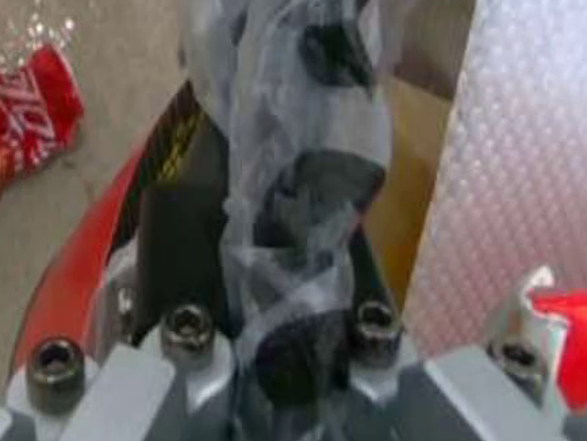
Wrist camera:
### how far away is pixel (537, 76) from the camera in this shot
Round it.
14 cm

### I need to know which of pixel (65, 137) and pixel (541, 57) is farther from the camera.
Pixel (65, 137)

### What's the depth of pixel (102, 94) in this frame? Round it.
52 cm

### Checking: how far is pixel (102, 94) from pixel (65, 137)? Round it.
6 cm

